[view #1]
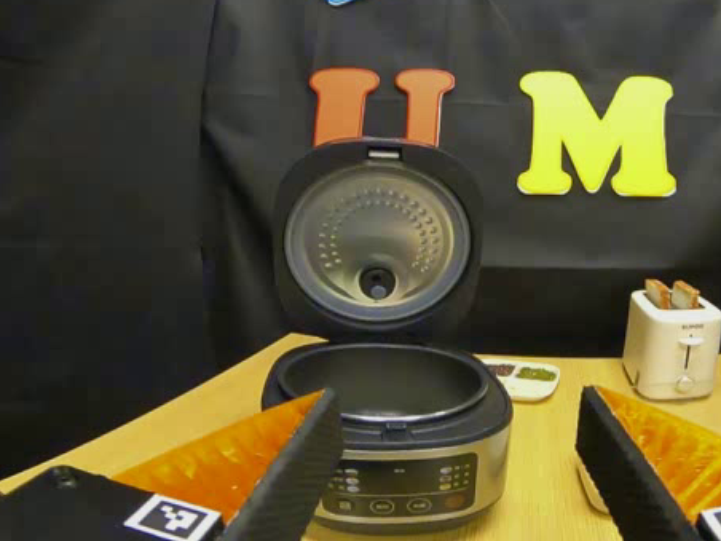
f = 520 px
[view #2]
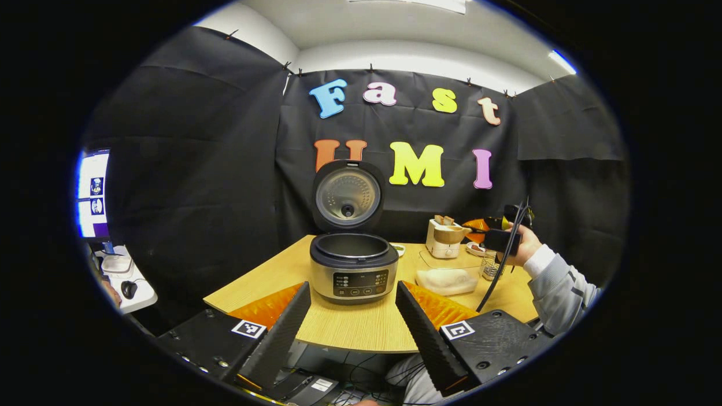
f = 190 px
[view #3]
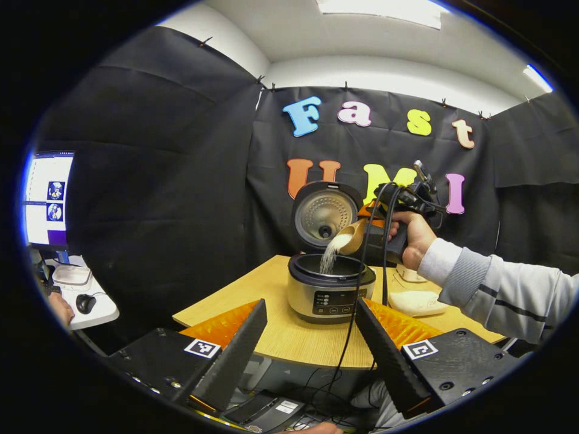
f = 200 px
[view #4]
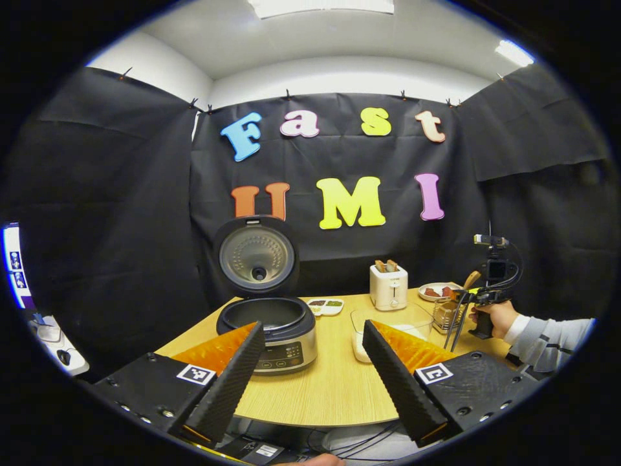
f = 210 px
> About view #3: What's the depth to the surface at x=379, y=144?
0.96 m.
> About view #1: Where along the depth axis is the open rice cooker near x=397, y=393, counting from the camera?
0.50 m.
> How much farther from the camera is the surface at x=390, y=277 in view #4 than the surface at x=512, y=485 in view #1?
0.16 m.
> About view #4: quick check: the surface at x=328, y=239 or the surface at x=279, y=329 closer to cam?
The surface at x=279, y=329.
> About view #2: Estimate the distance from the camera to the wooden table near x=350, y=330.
0.29 m.
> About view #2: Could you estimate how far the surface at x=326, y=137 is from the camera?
1.02 m.
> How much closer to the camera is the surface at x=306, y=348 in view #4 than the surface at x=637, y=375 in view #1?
0.32 m.
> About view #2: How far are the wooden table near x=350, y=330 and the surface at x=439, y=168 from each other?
0.99 m.
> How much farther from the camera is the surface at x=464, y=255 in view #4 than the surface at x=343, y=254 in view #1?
0.29 m.
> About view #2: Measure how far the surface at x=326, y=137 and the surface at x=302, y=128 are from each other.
0.18 m.
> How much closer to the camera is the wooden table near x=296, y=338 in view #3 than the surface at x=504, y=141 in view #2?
0.53 m.
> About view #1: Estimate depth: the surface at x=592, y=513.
0.40 m.
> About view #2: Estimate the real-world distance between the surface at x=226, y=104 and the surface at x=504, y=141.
1.63 m.
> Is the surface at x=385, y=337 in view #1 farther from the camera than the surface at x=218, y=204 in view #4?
No.
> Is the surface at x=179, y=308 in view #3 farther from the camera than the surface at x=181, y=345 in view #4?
Yes.
